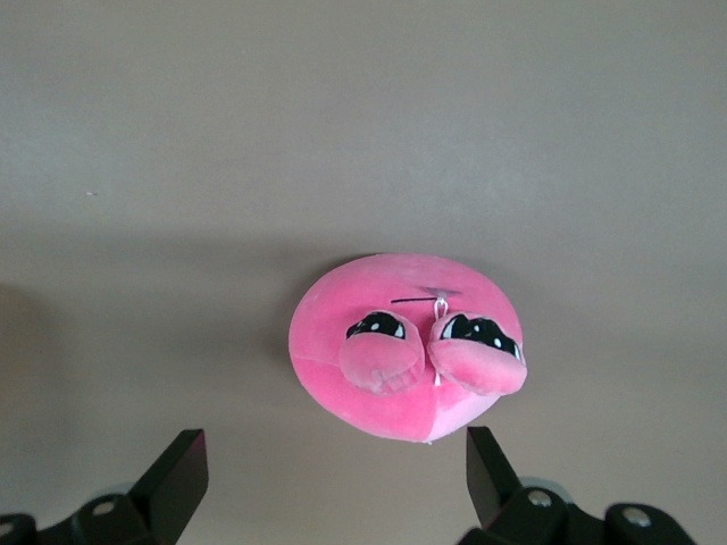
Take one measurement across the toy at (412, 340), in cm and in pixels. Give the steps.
Actual size ≈ 16.7 cm
Edge pixels: (309, 392), (504, 295)
Size in pixels = √((504 − 309)² + (392 − 295)²) = 218 px
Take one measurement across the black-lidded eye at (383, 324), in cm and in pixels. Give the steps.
Actual size ≈ 2.8 cm
Edge pixels: (356, 324), (402, 325)
Size in pixels = √((402 − 356)² + (325 − 324)²) = 46 px
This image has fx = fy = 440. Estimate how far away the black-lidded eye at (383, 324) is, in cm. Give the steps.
Distance = focal length × actual size / size in pixels = 440 × 2.8 / 46 = 26.8 cm
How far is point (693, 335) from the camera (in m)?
0.43
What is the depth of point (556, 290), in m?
0.42
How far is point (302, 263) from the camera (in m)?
0.42
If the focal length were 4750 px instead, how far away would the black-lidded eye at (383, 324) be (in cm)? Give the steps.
Distance = focal length × actual size / size in pixels = 4750 × 2.8 / 46 = 289.1 cm
